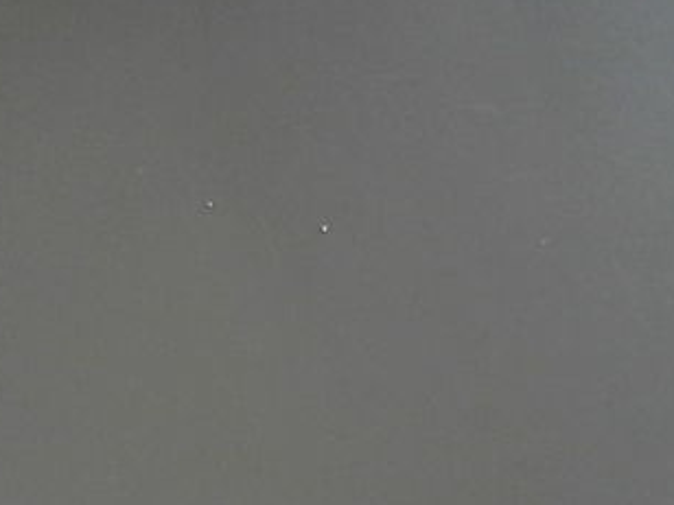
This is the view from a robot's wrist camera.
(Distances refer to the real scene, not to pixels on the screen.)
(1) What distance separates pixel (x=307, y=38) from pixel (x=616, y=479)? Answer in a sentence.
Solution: The distance of pixel (x=307, y=38) from pixel (x=616, y=479) is about 19.4cm.
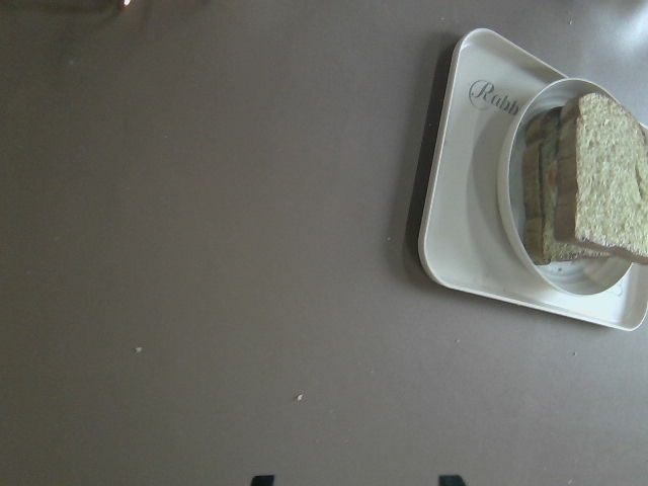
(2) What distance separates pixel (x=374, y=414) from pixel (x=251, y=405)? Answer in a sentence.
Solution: The distance of pixel (x=374, y=414) from pixel (x=251, y=405) is about 9.8cm.
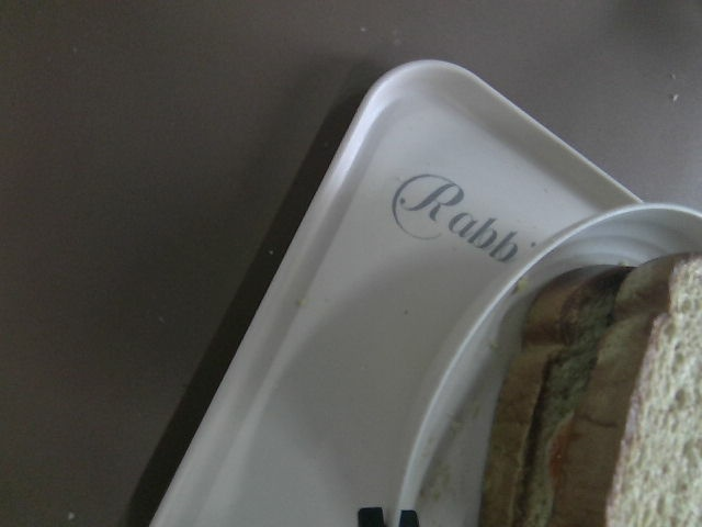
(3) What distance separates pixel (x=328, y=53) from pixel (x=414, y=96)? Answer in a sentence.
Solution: The distance of pixel (x=328, y=53) from pixel (x=414, y=96) is about 3.6cm.
